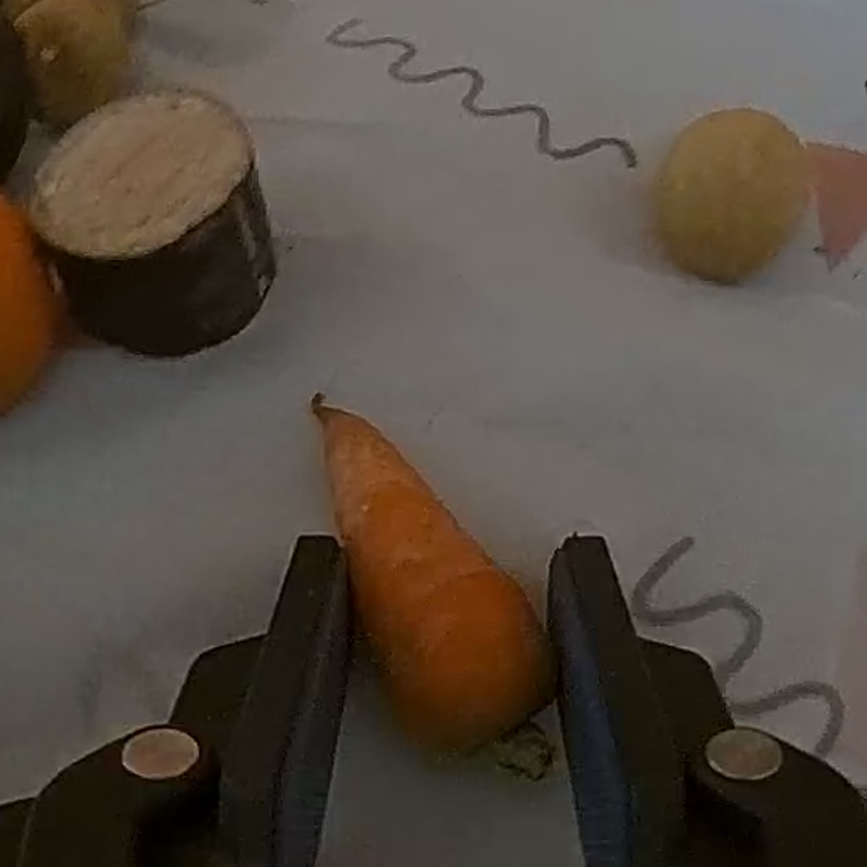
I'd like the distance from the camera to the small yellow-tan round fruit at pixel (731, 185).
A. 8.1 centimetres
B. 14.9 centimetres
B. 14.9 centimetres
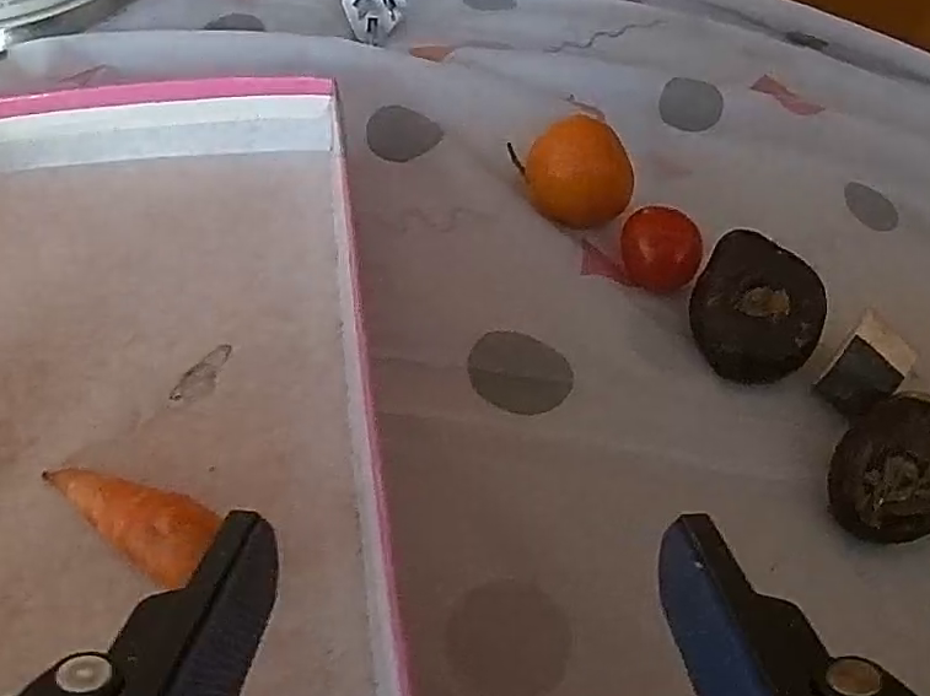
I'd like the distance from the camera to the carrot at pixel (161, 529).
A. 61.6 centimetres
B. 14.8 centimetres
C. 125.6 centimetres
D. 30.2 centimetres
B. 14.8 centimetres
